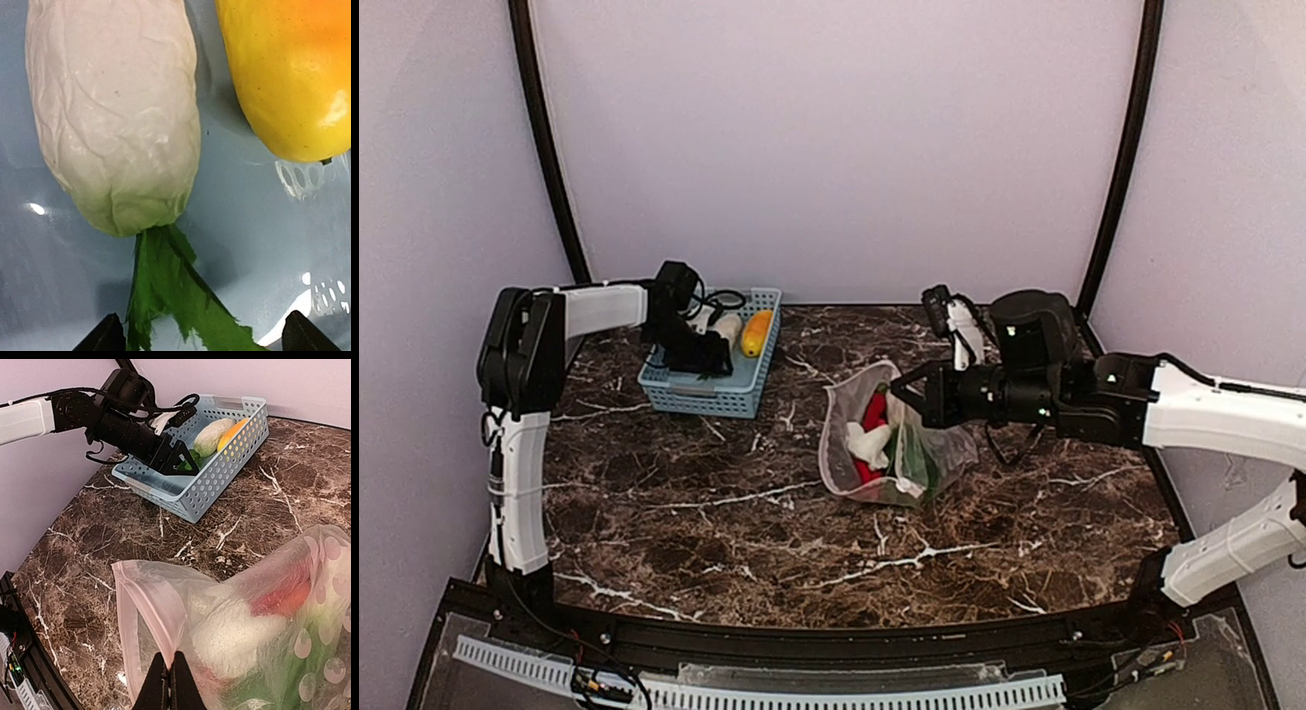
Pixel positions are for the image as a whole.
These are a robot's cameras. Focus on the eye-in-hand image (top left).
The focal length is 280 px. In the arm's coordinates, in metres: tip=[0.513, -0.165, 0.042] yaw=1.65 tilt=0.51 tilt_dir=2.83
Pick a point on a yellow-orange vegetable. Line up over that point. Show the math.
Yellow-orange vegetable: pixel (300, 61)
Going straight down, the gripper lands at: (196, 310)
Offset right in the picture ~ 0.023 m
Offset up in the picture ~ 0.085 m
Picture right, in the arm's axes = (cos(yaw), sin(yaw)) = (cos(1.65), sin(1.65)) = (-0.079, 0.997)
Picture up, in the arm's axes = (-sin(yaw), cos(yaw)) = (-0.997, -0.079)
Move = offset right * picture right + offset up * picture up = 0.023 * (-0.079, 0.997) + 0.085 * (-0.997, -0.079) = (-0.087, 0.016) m
Target = tip + move = (0.513, -0.165) + (-0.087, 0.016) = (0.426, -0.149) m
Distance to move = sqrt((-0.087)**2 + 0.016**2) = 0.088 m
Lined up before the move (within 0.02 m)? 0.088 >= 0.02, so no
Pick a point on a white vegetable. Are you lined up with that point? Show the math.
White vegetable: pixel (110, 102)
Going straight down, the gripper lands at: (196, 310)
Offset right in the picture ~ -0.028 m
Offset up in the picture ~ 0.069 m
Picture right, in the arm's axes = (cos(yaw), sin(yaw)) = (cos(1.65), sin(1.65)) = (-0.079, 0.997)
Picture up, in the arm's axes = (-sin(yaw), cos(yaw)) = (-0.997, -0.079)
Move = offset right * picture right + offset up * picture up = -0.028 * (-0.079, 0.997) + 0.069 * (-0.997, -0.079) = (-0.067, -0.033) m
Target = tip + move = (0.513, -0.165) + (-0.067, -0.033) = (0.446, -0.198) m
Distance to move = sqrt((-0.067)**2 + (-0.033)**2) = 0.075 m
Lined up (within 0.02 m)? 0.075 >= 0.02, so no
